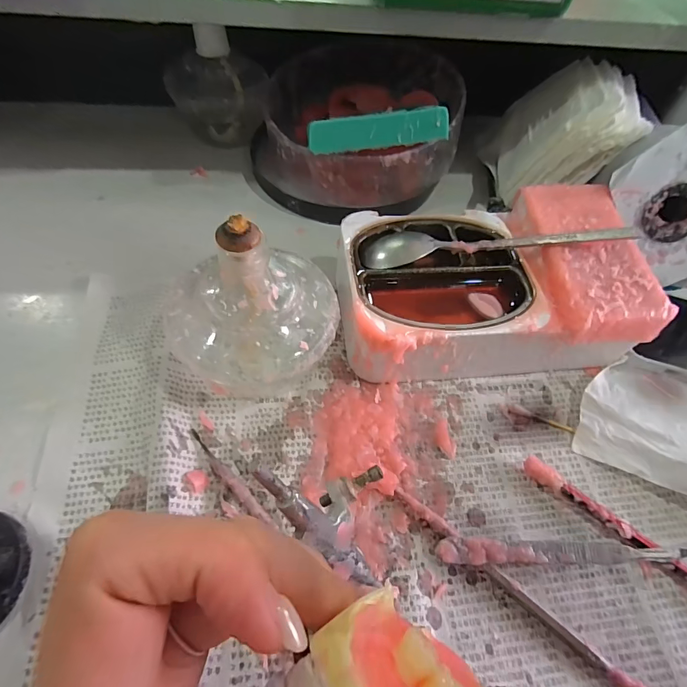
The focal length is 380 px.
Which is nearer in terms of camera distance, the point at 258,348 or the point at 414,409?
the point at 258,348

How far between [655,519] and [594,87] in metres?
0.32

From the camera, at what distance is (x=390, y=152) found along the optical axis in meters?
0.30

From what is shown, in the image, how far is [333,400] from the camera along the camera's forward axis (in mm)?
238

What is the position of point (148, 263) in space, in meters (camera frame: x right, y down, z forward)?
(-0.154, -0.063, 0.303)

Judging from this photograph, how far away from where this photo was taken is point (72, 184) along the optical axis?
1.121 feet

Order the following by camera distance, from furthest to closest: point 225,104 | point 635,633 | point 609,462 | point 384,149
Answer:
point 225,104, point 384,149, point 609,462, point 635,633

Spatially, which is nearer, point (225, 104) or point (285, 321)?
point (285, 321)

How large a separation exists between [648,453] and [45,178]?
1.674ft

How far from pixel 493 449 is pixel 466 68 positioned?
49.4cm

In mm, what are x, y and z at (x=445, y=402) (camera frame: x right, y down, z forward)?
(66, 38, 248)

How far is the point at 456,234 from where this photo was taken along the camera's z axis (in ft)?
0.87

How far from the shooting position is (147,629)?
0.240 feet

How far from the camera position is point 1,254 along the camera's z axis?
284mm

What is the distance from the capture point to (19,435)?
0.711 feet

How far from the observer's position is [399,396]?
24.6cm

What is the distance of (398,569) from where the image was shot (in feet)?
0.63

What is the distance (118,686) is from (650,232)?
37.0cm

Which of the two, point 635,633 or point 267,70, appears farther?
point 267,70

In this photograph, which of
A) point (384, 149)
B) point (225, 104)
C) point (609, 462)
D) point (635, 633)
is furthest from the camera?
point (225, 104)

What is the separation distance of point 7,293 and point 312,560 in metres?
0.29

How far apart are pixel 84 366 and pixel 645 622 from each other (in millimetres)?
339

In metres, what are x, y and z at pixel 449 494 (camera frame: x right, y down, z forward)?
(0.060, 0.085, 0.217)
